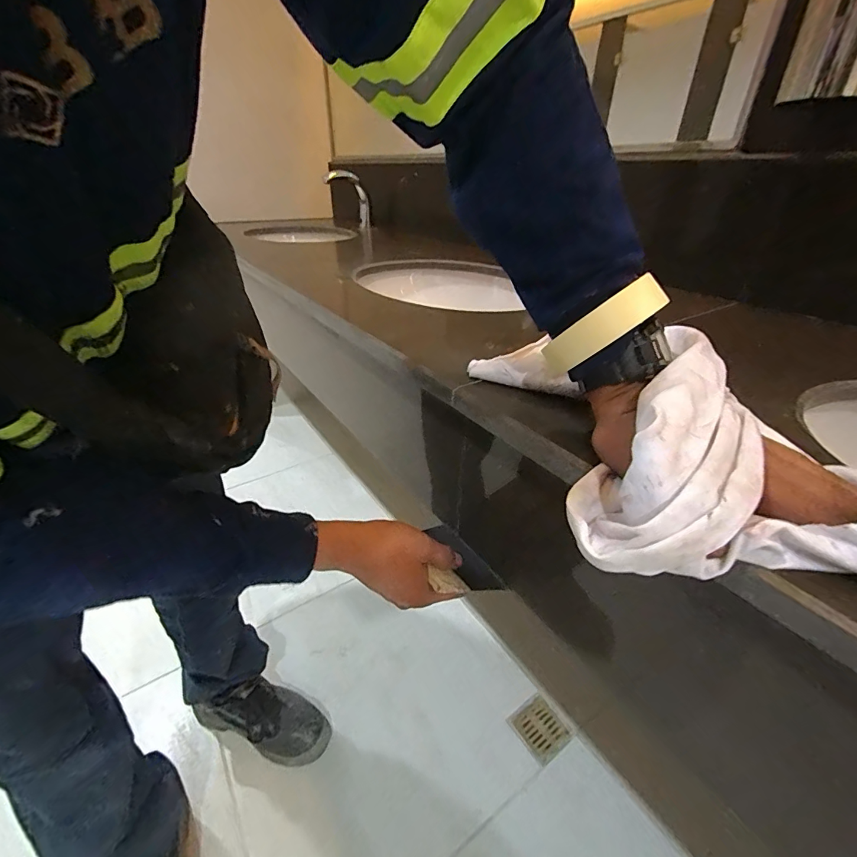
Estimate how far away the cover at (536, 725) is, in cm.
86.9
